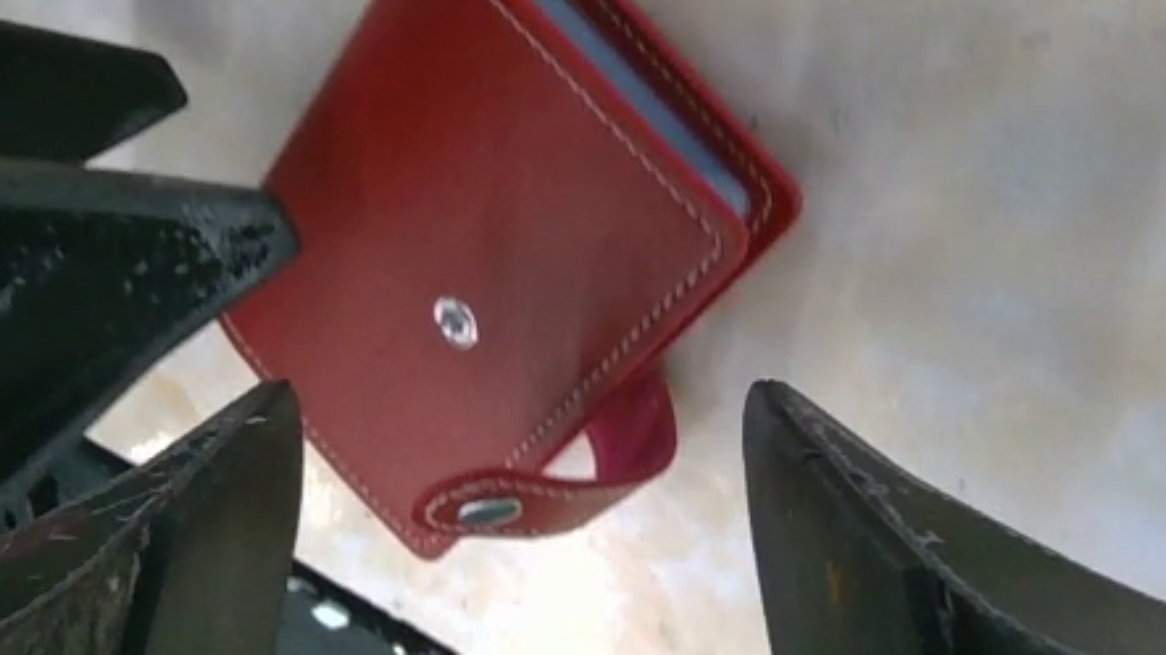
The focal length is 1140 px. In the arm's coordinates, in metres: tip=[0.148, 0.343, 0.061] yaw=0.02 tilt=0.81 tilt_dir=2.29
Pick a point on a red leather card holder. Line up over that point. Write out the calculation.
Red leather card holder: pixel (532, 195)
Going straight down, the gripper lands at: (614, 348)
Offset right in the image ≈ -0.013 m
Offset up in the image ≈ 0.021 m
Image right, in the arm's axes = (cos(yaw), sin(yaw)) = (cos(0.02), sin(0.02)) = (1.000, 0.020)
Image up, in the arm's axes = (-sin(yaw), cos(yaw)) = (-0.020, 1.000)
Move = offset right × image right + offset up × image up = -0.013 × (1.000, 0.020) + 0.021 × (-0.020, 1.000) = (-0.013, 0.021) m
Target = tip + move = (0.148, 0.343) + (-0.013, 0.021) = (0.135, 0.364) m
Distance to move = √((-0.013)² + 0.021²) = 0.025 m
Lined up before moving (within 0.02 m)? 0.025 ≥ 0.02, so no
